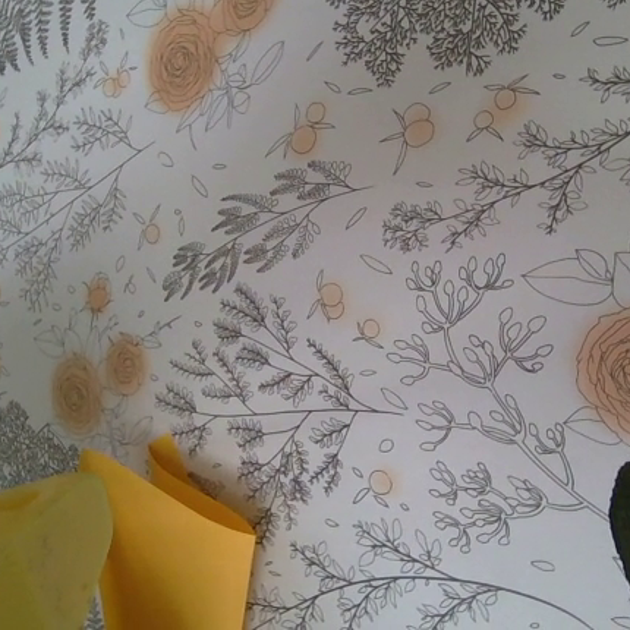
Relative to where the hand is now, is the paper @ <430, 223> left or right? Right.
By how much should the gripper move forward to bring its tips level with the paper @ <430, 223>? 0.114 metres.
